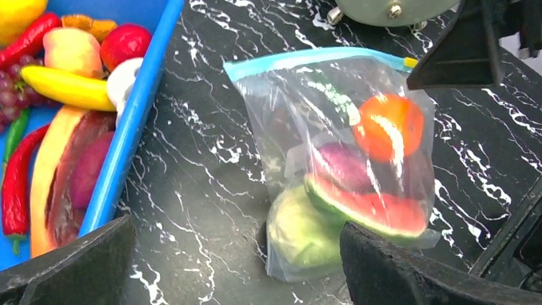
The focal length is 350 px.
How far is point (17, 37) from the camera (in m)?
0.45
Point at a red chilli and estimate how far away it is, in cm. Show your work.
Location: (13, 188)
Edges: (9, 238), (29, 134)
Size in the image = sqrt((29 - 9)^2 + (238 - 134)^2) = 106 px
True size ≈ 12.7 cm
Depth = focal length * true size / size in the image = 350 * 12.7 / 106 = 41.9 cm
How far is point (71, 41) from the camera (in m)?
0.43
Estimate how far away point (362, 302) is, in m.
0.12
